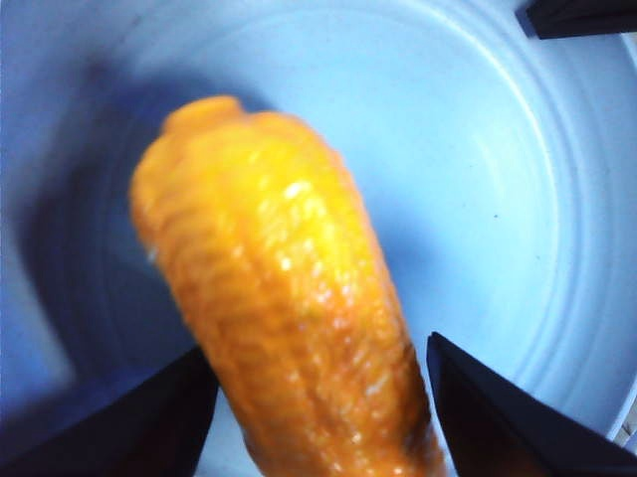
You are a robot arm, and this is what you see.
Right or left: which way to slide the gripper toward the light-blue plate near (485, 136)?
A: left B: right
B
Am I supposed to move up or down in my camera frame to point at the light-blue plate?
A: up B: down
A
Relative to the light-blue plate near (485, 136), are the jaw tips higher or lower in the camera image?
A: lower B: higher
A
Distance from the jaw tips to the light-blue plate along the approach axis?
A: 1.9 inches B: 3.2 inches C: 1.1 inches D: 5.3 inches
A
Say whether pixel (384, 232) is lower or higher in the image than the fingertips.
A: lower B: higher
B
